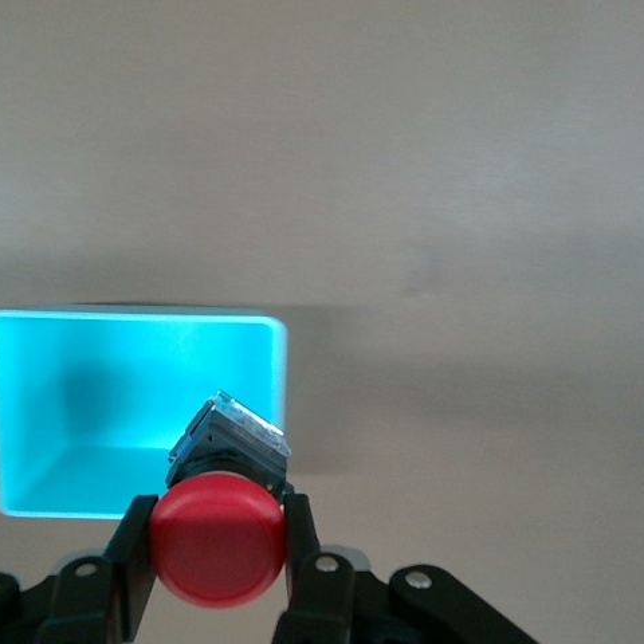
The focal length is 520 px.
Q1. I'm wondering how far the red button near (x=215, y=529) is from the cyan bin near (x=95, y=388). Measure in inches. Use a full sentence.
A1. Between the cyan bin near (x=95, y=388) and the red button near (x=215, y=529), the distance is 8.2 inches.

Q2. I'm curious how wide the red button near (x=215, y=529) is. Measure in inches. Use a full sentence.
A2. Side to side, the width of the red button near (x=215, y=529) is about 1.4 inches.

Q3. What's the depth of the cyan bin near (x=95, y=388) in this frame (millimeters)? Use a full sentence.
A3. The depth of the cyan bin near (x=95, y=388) is 325 millimeters.

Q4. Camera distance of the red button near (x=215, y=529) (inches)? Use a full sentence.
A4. The red button near (x=215, y=529) is at a depth of 5.3 inches.

